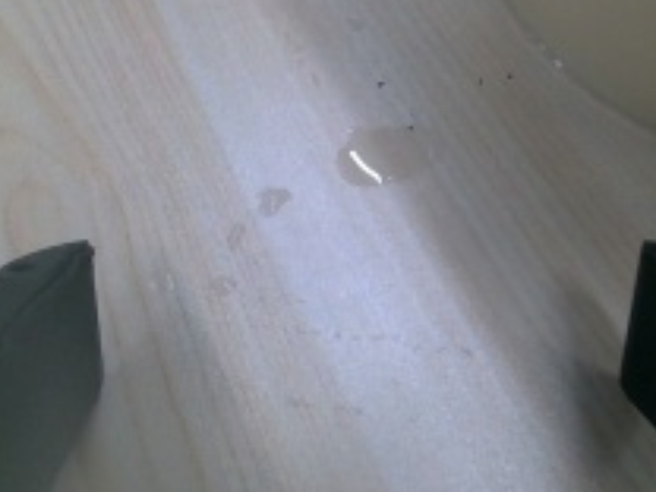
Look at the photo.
The spot at (x=616, y=477) is how far from the camera?
10 cm
Along the viewing direction, how far away is the spot at (x=585, y=58)?
13 cm
Is the spot at (x=187, y=367) out past 16 cm from the camera?
No
depth from camera for the spot at (x=629, y=468)
10 cm
Checking: how far is the spot at (x=294, y=367) from my camera right now?
10 cm
Depth reading at the spot at (x=89, y=225)?
12 cm
Is the camera more than 8 cm away from the spot at (x=597, y=178)?
Yes
What distance separates the spot at (x=629, y=468) from the spot at (x=294, y=367)?
5 cm
